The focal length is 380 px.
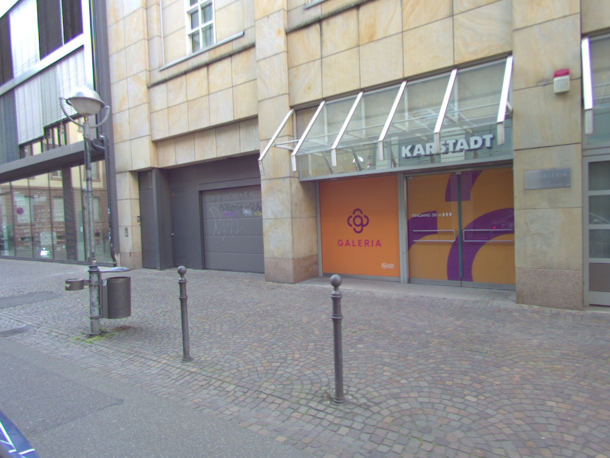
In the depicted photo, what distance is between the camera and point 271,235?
8811mm

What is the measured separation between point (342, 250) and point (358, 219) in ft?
2.71

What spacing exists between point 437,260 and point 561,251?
237 centimetres

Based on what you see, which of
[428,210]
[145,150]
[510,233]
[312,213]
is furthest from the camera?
[145,150]

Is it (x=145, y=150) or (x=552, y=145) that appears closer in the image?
(x=552, y=145)

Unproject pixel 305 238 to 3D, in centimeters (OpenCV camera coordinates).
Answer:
(0, 20, 888)

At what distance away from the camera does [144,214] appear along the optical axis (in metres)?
12.2

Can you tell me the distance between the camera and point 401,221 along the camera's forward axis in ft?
26.4

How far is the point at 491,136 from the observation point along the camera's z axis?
639 centimetres

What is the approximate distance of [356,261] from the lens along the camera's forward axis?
28.9 feet

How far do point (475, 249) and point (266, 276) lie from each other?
15.3 ft

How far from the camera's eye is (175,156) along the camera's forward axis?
11066mm

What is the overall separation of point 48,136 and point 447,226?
1551 cm

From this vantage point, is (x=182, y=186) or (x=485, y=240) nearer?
(x=485, y=240)

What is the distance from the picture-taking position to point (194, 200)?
11273 mm

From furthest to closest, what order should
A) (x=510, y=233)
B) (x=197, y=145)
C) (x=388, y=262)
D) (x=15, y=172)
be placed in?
(x=15, y=172), (x=197, y=145), (x=388, y=262), (x=510, y=233)

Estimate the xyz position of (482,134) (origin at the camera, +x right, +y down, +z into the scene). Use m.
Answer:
(2.97, -1.53, 6.44)

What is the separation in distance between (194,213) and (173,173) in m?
1.55

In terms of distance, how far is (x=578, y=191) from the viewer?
5.54 meters

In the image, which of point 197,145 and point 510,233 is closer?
point 510,233

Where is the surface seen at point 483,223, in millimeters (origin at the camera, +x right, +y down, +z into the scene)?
(3360, -102, 7255)

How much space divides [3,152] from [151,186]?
11.0 metres

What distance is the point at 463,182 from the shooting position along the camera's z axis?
24.3ft
